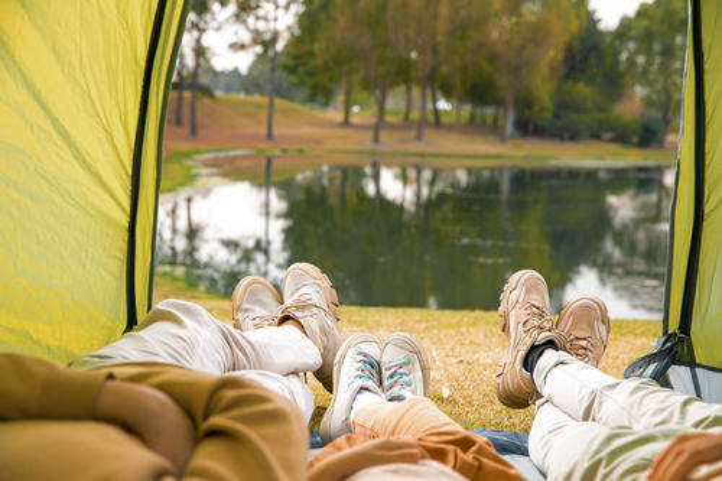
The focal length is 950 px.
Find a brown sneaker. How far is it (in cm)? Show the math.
Pixel: (523, 334)
Edges: (514, 408), (530, 270)
Apparent span = √((530 − 514)² + (408 − 270)²) = 139 px
Actual span ≈ 28.0 cm
Depth = focal length × actual span ÷ apparent span = 950 × 28.0 ÷ 139 = 191.4 cm
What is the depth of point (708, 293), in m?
1.86
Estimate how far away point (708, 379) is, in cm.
182.1
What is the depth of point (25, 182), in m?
1.66
